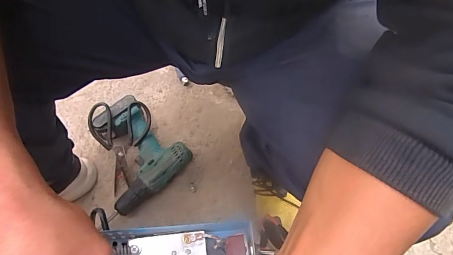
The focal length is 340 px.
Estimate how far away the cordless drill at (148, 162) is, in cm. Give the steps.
Edge pixels: (126, 95), (126, 215)
True size parallel to the image plane ≈ 25.1 cm
Size in pixels = 215 - 95 = 120 px
Distance = focal length * true size / size in pixels = 340 * 25.1 / 120 = 71.1 cm
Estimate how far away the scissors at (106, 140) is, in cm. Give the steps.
Edge pixels: (115, 102), (115, 194)
True size parallel to the image plane ≈ 19.5 cm
Size in pixels = 194 - 102 = 92 px
Distance = focal length * true size / size in pixels = 340 * 19.5 / 92 = 72.1 cm
